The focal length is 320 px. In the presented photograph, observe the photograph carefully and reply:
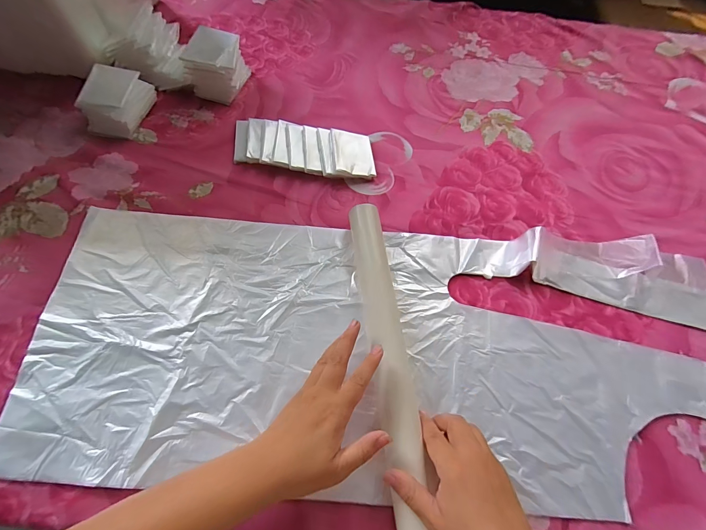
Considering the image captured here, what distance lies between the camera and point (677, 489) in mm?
329

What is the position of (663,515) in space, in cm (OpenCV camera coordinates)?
(30.5, 24.6, 31.7)

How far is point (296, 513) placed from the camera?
30.2 cm

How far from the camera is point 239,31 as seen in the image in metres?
0.602

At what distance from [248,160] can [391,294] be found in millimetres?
288

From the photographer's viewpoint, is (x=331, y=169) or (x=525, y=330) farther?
(x=331, y=169)

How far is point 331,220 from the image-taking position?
0.450m

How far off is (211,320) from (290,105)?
1.223 feet

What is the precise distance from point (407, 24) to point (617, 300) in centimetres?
61.1

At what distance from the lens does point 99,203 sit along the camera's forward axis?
0.433 m

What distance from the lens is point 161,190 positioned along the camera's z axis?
1.493 feet

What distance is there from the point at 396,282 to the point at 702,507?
376 millimetres

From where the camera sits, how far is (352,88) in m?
0.563

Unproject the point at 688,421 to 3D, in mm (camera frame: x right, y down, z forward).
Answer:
(369, 172, 355)

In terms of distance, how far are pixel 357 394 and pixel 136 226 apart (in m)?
0.358

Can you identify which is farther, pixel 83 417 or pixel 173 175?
pixel 173 175

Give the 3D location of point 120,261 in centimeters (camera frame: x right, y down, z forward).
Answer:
(-28.8, -0.4, 39.9)

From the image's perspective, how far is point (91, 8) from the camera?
474 mm

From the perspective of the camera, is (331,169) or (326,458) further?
(331,169)

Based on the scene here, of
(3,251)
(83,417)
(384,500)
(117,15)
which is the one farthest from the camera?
(117,15)

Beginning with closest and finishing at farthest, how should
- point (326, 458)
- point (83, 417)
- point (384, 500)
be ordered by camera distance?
point (326, 458), point (384, 500), point (83, 417)

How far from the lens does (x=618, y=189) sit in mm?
493

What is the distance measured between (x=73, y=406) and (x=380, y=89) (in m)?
0.608
